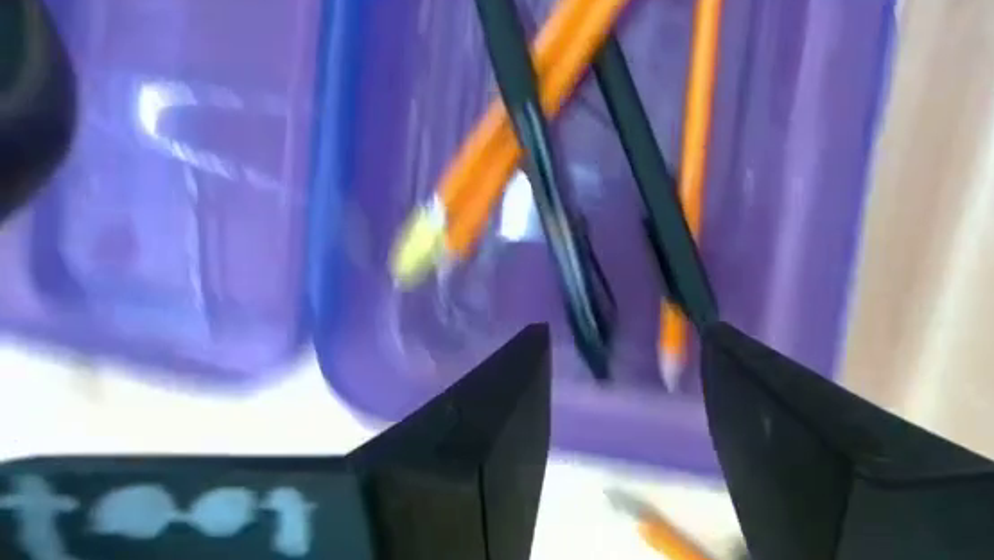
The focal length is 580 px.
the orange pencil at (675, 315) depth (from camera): 18.1 centimetres
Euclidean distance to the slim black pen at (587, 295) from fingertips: 6.9 centimetres
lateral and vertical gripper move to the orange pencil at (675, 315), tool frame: 2.0 centimetres right; 2.6 centimetres down
